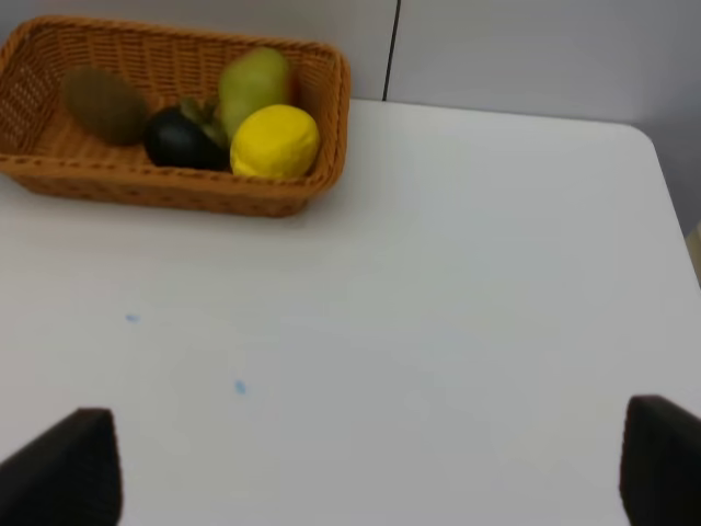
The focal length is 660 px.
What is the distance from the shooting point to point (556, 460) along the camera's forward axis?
0.446m

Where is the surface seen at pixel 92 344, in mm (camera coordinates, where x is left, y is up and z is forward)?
(184, -55, 474)

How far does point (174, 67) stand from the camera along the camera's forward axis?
0.628m

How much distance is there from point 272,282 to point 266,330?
0.046 m

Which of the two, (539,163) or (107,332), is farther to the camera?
(539,163)

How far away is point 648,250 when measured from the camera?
578 mm

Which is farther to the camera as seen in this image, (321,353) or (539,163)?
(539,163)

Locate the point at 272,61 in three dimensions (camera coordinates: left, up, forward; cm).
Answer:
(6.7, 17.6, 56.6)

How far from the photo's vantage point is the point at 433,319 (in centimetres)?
51.1

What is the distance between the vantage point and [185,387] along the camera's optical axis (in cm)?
45.8

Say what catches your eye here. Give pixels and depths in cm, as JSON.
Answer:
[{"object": "orange basket", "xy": [175, 186], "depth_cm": 49.3}]

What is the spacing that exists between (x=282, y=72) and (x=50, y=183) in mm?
209

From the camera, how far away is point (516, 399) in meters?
0.473

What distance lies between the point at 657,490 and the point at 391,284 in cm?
42.4

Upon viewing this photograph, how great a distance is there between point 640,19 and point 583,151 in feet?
0.415

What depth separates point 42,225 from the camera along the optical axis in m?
0.539

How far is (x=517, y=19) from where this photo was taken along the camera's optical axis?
23.73 inches
